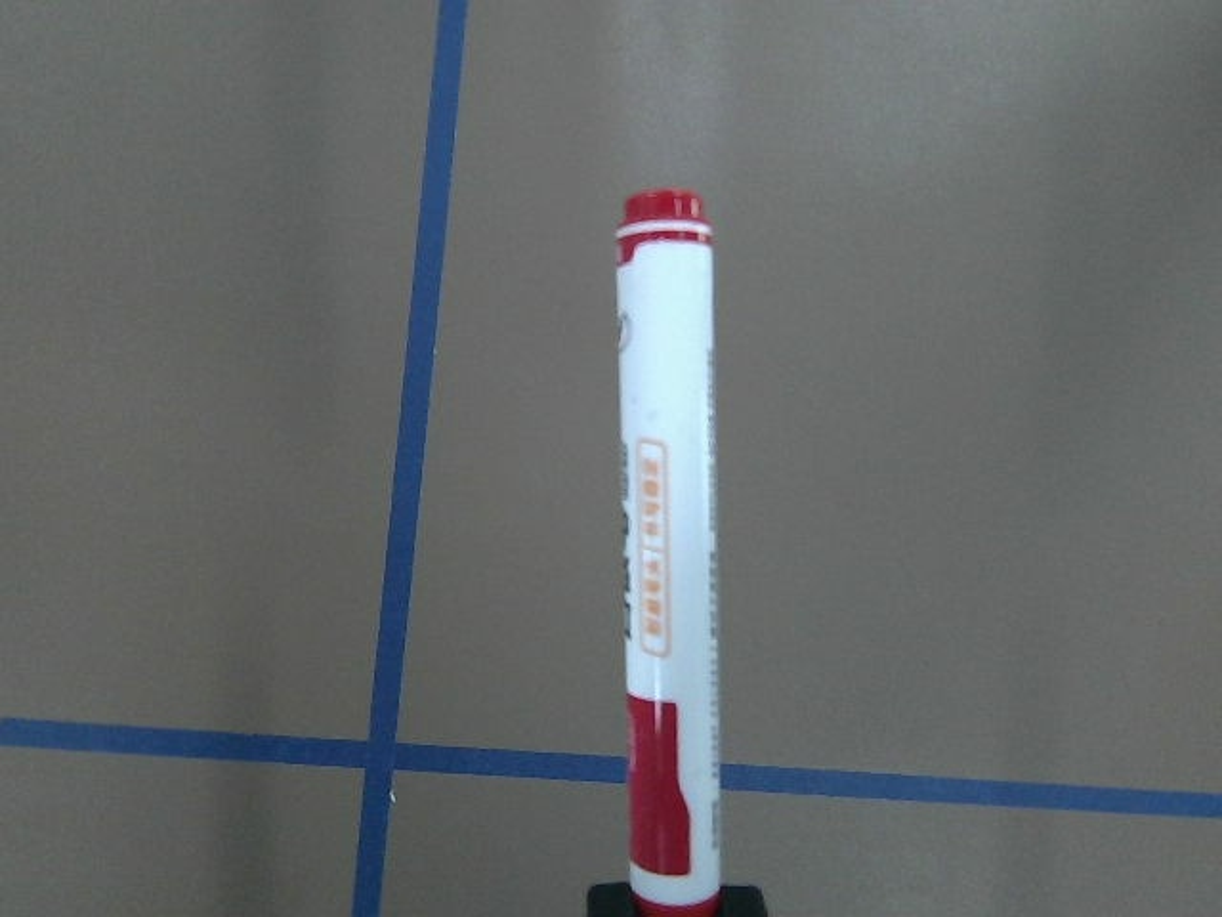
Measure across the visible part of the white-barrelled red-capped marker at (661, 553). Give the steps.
True span ≈ 1.3 cm
Edges: (627, 554), (715, 552)
Apparent span = √((715 − 627)² + (554 − 552)²) = 88 px
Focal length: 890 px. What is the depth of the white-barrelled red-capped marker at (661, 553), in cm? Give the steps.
Depth = focal length × true span / apparent span = 890 × 1.3 / 88 = 13.1 cm
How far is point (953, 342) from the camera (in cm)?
34.4
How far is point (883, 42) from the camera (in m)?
0.34
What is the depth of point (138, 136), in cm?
31.2
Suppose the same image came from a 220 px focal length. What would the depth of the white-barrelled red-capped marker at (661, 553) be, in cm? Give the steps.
Depth = focal length × true span / apparent span = 220 × 1.3 / 88 = 3.2 cm
